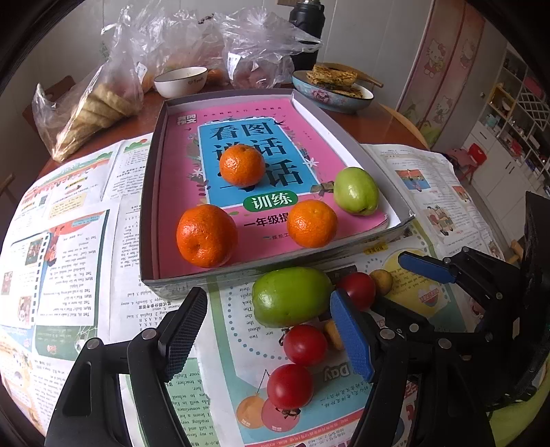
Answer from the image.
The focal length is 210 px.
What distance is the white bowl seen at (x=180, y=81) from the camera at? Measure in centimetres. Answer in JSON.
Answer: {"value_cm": 29.0}
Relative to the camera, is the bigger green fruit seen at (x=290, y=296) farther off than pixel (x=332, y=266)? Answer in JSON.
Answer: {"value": false}
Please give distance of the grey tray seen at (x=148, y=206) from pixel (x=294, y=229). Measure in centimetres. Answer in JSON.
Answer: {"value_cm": 12.1}
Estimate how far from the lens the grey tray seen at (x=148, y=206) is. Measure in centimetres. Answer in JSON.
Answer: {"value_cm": 15.5}
